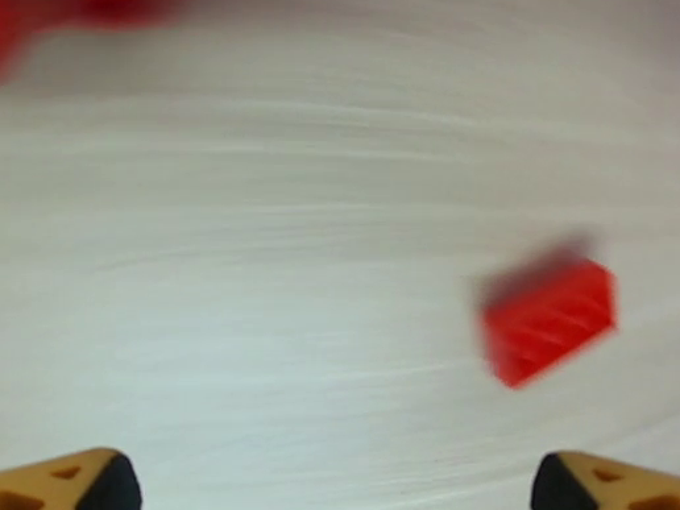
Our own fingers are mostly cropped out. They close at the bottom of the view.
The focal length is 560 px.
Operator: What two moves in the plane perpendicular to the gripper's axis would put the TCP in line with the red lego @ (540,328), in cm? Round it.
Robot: 9 to the right, 6 down
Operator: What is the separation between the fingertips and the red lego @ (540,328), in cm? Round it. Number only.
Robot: 16
